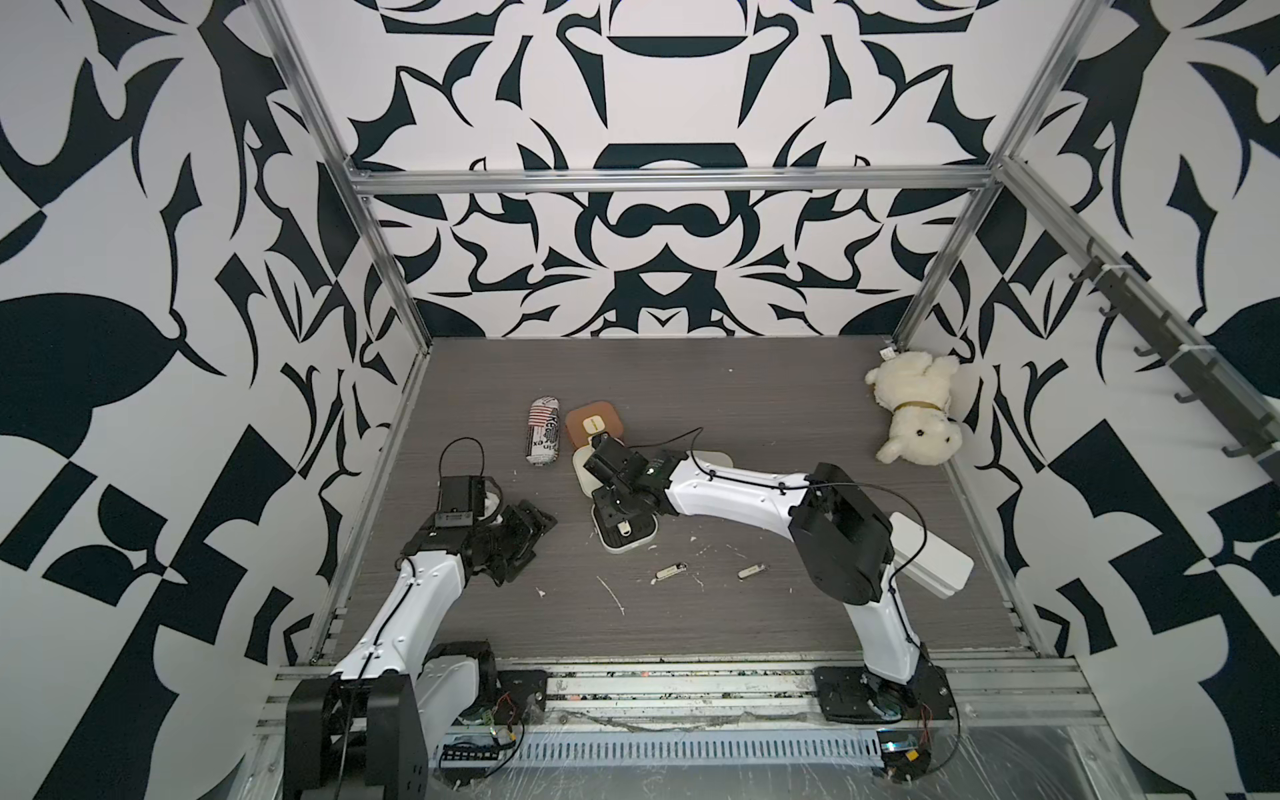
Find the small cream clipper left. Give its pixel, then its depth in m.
(666, 573), 0.877 m
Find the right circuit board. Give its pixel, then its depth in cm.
(906, 761), 71.4 cm
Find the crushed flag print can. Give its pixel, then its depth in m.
(544, 424), 1.030 m
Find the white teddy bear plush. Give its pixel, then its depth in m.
(909, 385), 1.041 m
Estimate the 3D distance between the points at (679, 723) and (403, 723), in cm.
46.3
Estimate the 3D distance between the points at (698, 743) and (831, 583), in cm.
37.8
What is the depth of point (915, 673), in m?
0.642
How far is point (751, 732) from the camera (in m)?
0.734
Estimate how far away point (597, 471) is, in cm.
73.1
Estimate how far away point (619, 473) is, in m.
0.710
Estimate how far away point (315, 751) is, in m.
0.398
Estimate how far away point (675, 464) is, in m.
0.668
